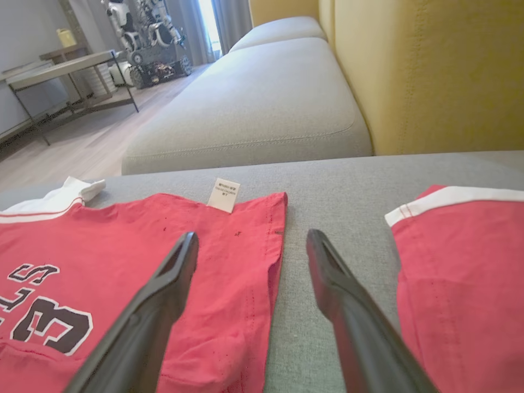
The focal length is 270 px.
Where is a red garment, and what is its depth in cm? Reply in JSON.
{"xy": [496, 244], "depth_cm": 14.6}
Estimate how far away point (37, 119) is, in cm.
218.2
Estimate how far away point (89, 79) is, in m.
2.798
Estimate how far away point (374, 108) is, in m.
0.504
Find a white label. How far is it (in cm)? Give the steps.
Pixel: (224, 192)
Opposite edges: (219, 209), (229, 180)
Apparent span = sqrt((229 - 219)**2 + (209 - 180)**2) = 31 px
True span ~ 3.1 cm
Distance = focal length * true span / apparent span = 270 * 3.1 / 31 = 27.0 cm
